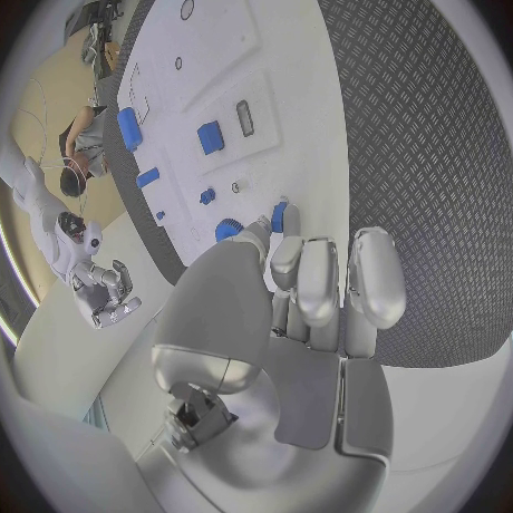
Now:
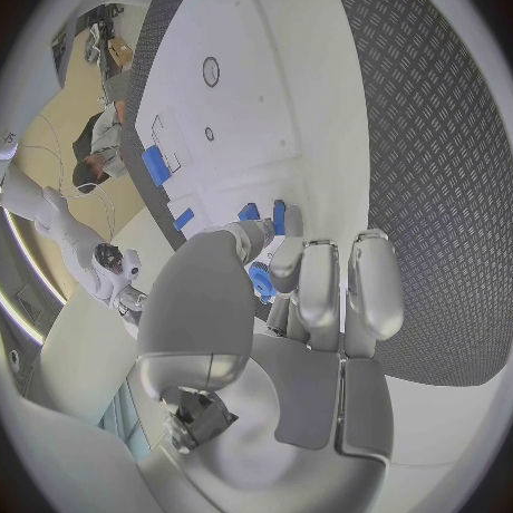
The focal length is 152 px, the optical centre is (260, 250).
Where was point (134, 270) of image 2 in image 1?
[94, 242]
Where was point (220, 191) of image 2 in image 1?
[185, 130]
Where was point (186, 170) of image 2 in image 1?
[156, 121]
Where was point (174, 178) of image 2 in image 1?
[145, 142]
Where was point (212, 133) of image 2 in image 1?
[182, 62]
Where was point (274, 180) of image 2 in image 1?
[236, 84]
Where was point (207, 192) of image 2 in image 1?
[174, 139]
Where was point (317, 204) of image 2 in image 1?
[282, 97]
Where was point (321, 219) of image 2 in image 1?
[289, 114]
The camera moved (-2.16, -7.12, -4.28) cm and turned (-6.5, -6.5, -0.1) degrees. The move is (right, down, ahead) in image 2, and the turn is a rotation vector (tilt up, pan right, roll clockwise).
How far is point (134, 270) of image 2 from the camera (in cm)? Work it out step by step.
In image 1: (94, 242)
Lens distortion: too large to triangulate
Estimated depth ≈ 26.3 cm
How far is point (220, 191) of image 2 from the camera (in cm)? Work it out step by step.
In image 1: (185, 130)
Lens distortion: too large to triangulate
Estimated depth ≈ 18.5 cm
